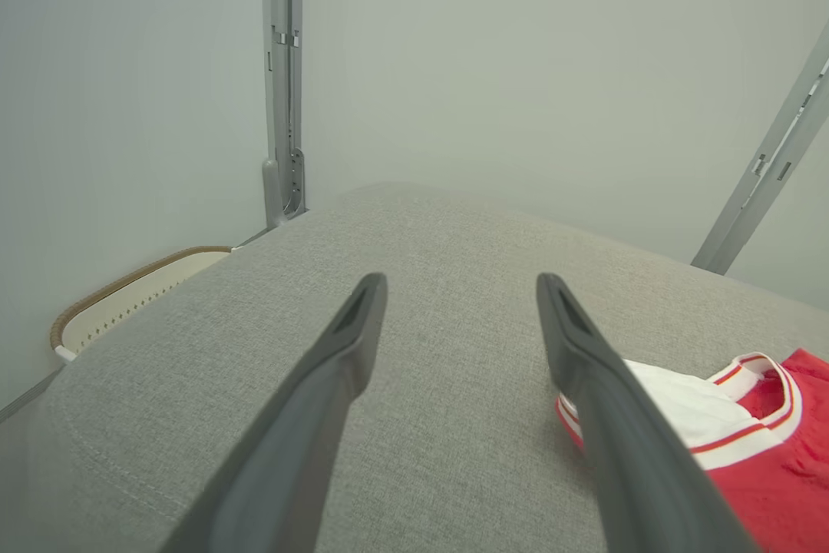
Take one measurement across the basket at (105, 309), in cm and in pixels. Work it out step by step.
Physical span ≈ 26.3 cm
Opposite edges: (51, 346), (199, 246)
Span in the image = √((199 − 51)² + (346 − 246)²) = 179 px
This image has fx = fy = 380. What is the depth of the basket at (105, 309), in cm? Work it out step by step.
Distance = focal length × physical span ÷ span in the image = 380 × 26.3 ÷ 179 = 55.8 cm
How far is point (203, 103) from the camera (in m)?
0.61
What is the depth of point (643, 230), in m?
0.79
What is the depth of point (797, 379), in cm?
27.7
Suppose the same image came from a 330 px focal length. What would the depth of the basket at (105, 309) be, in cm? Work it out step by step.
Distance = focal length × physical span ÷ span in the image = 330 × 26.3 ÷ 179 = 48.5 cm
